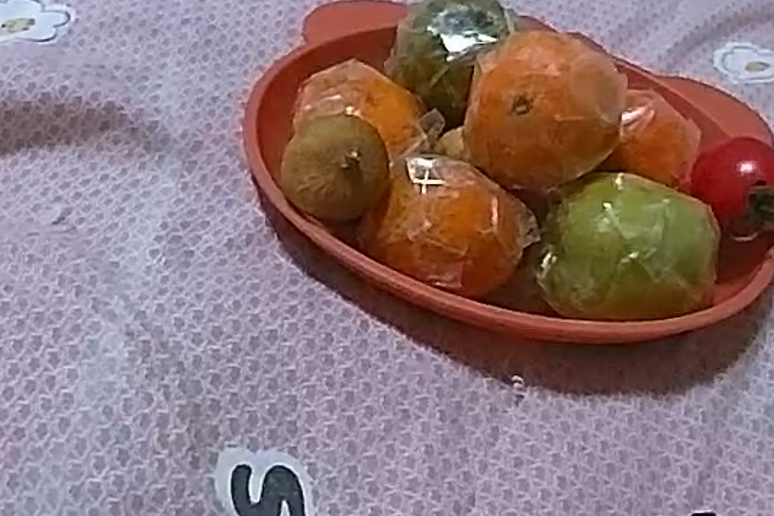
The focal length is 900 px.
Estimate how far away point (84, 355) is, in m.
0.192
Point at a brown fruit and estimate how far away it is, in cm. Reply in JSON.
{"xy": [335, 160], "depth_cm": 20.7}
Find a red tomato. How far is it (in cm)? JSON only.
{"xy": [745, 180], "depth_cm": 21.0}
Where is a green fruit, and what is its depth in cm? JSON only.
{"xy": [625, 245], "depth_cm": 19.8}
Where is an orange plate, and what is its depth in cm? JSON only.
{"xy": [344, 29], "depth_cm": 28.1}
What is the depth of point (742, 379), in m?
0.213
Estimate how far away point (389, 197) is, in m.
0.216
